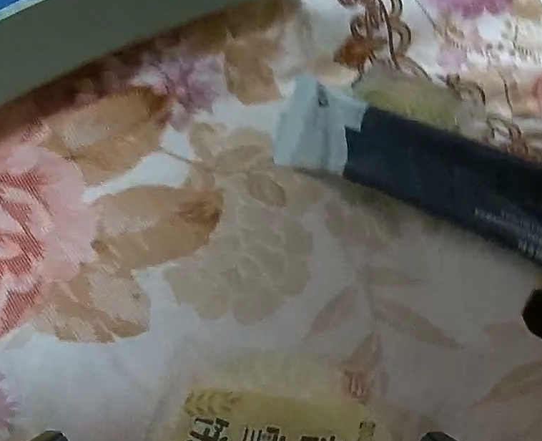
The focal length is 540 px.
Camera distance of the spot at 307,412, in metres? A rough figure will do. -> 0.15 metres
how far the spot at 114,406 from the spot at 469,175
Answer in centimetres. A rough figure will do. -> 16 centimetres
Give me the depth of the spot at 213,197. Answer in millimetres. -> 239 millimetres
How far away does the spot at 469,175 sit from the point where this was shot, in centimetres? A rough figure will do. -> 21 centimetres
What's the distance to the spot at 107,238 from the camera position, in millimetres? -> 227 millimetres
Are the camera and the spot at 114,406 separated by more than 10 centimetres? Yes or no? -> Yes
